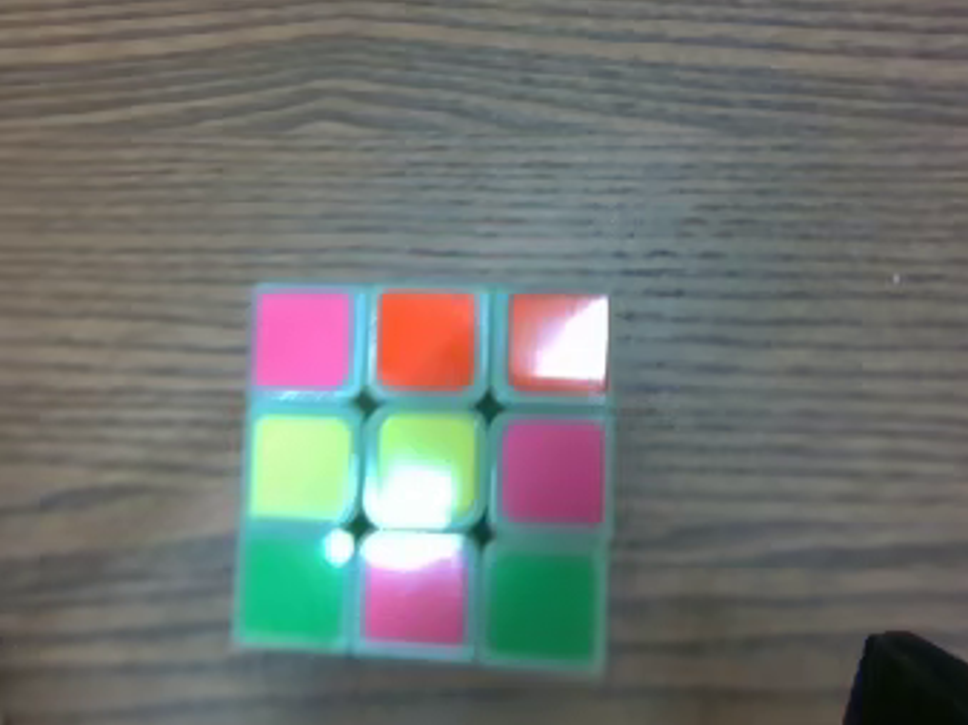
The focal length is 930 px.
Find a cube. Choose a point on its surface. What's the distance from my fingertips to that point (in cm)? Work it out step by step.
Where the fingertips would meet: at (395, 687), depth ~ 9.5 cm
Cube: at (426, 449), depth ~ 13.7 cm
Forward = object depth - fingertip depth = 13.7 - 9.5 = 4.2 cm
Right of the fingertips ~ 0.5 cm
Down from the fingertips ~ -2.0 cm
Total distance = sqrt(forward**2 + right**2 + down**2) = sqrt(4.2**2 + 0.5**2 + (-2.0)**2) = 4.7 cm
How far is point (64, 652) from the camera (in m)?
0.20
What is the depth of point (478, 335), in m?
0.14
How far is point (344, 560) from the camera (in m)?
0.14
